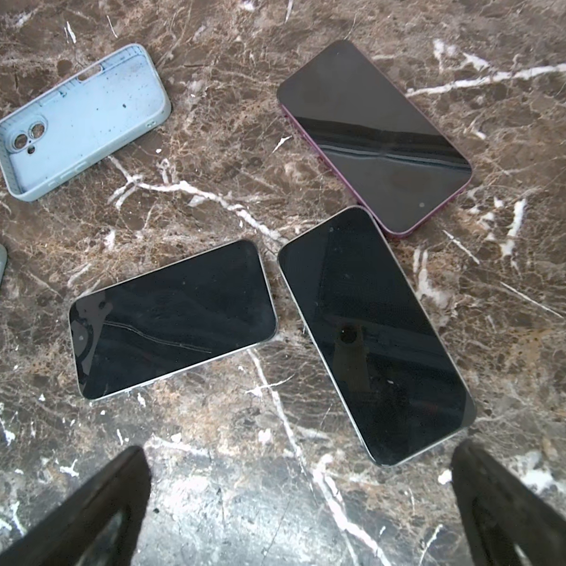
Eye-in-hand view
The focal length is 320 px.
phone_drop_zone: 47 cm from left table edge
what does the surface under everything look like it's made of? It looks like polished brown marble with white veins.
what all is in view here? Three phones, a light blue phone case, part of another object at the left edge, and two dark gripper fingers on a brown stone-look surface.
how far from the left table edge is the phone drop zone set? 47 cm
In the approach direction, what's the distance between the fingertips and the silver-edged phone at (x=172, y=319) in inches? Answer in a sentence. That'd be 5.0 inches.
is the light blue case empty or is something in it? empty
Where is the purple-edged phone at (x=373, y=135) left-right relative to the gripper fingers, and how far in inches? Tell me briefly. Should be 2.1 inches to the right.
